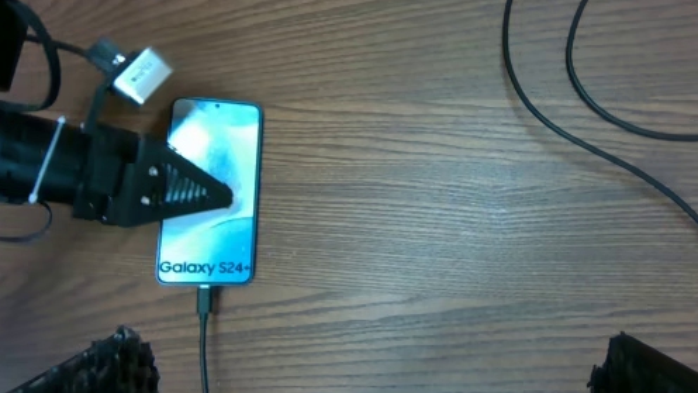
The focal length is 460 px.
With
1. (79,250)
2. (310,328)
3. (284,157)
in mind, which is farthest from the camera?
(79,250)

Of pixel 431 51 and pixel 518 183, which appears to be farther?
pixel 431 51

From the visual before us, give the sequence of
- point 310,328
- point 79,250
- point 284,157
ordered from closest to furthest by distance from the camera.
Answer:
point 310,328
point 284,157
point 79,250

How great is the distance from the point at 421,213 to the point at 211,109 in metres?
0.206

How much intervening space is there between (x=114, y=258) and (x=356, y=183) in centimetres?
23.6

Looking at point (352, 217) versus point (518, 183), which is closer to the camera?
point (518, 183)

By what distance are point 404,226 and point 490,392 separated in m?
0.146

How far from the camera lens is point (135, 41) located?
467 mm

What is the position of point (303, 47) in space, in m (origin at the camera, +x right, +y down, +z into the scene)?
(-0.042, -0.138, 0.425)

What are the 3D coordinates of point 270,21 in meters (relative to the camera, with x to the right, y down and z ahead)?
(-0.073, -0.165, 0.436)

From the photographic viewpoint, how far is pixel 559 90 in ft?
1.208

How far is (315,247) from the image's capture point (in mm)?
396

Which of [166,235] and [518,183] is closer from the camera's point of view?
[518,183]

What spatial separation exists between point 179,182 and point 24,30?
138 millimetres

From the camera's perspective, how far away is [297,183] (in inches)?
16.05

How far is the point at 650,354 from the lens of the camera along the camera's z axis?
0.078 meters

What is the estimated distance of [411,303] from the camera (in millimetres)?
372

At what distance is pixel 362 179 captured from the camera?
1.299 feet

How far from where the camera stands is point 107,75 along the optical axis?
343mm

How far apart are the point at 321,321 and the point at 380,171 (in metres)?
0.136

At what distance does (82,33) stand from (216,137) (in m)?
0.208

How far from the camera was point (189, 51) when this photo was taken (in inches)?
17.76

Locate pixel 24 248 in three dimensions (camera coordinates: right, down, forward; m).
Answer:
(-0.310, 0.050, 0.460)
